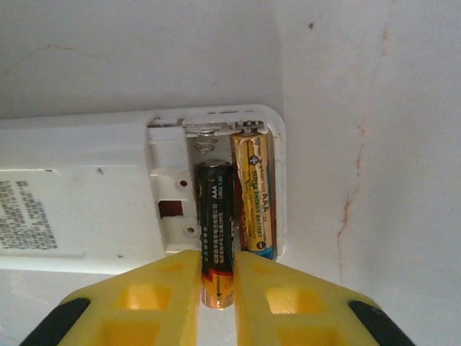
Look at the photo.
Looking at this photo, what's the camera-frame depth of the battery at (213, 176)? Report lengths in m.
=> It's about 0.084 m away.
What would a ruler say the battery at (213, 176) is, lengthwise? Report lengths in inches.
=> 1.7 in, roughly.
